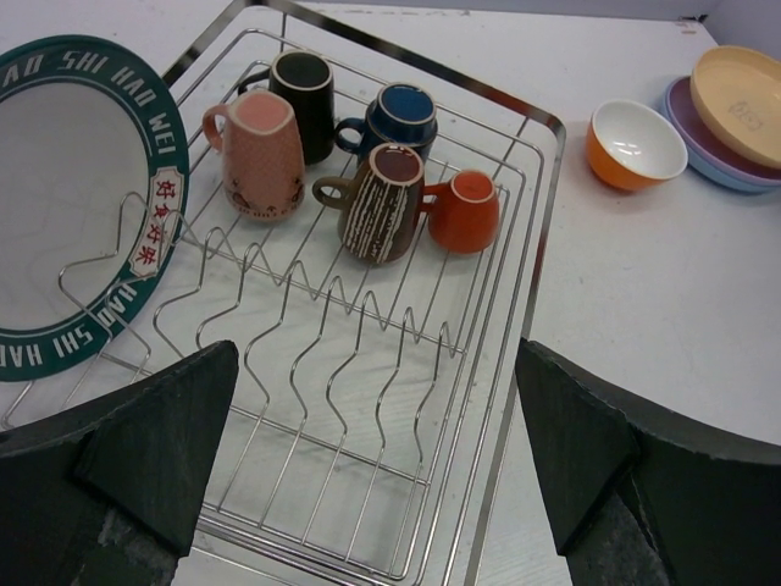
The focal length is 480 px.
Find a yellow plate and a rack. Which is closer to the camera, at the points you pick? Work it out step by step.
Yellow plate: at (736, 79), depth ≈ 64.5 cm
Rack: at (350, 464), depth ≈ 35.4 cm
Comparison: 35.4 < 64.5
Closer: rack
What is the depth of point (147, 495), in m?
0.095
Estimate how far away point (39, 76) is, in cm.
22.9
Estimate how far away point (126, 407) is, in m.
0.092
